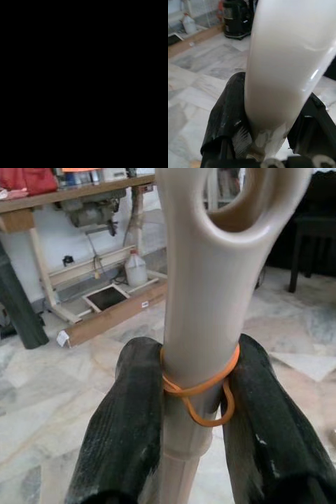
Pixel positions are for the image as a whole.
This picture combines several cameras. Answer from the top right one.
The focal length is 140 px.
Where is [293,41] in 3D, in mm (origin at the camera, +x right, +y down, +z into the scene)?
(21, -21, 72)

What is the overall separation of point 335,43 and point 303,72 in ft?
0.070

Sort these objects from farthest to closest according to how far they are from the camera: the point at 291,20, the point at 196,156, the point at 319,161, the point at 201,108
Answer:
the point at 201,108, the point at 196,156, the point at 319,161, the point at 291,20

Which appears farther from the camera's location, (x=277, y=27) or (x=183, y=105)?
(x=183, y=105)

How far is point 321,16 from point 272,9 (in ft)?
0.077

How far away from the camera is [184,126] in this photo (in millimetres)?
896

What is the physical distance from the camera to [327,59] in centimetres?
8.0

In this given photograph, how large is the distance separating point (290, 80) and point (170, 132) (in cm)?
100.2

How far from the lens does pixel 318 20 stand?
0.069 meters

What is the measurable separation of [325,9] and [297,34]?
0.015 metres

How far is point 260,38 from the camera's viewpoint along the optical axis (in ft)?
0.258

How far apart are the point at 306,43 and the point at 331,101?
1057 millimetres

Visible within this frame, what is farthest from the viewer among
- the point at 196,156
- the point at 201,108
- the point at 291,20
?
the point at 201,108

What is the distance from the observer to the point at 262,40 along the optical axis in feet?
0.257

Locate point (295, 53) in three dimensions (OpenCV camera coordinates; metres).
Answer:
(0.022, -0.016, 0.074)

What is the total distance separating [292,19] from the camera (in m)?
0.069

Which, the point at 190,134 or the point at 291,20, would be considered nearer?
the point at 291,20

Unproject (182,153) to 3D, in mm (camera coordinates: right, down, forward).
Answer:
(-392, 394, 794)

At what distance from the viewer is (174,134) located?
0.865 meters

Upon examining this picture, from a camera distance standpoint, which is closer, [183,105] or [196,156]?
[196,156]

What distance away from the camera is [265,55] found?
0.262 ft

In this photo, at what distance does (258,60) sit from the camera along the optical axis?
3.27 inches

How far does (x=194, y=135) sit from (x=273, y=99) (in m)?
0.899
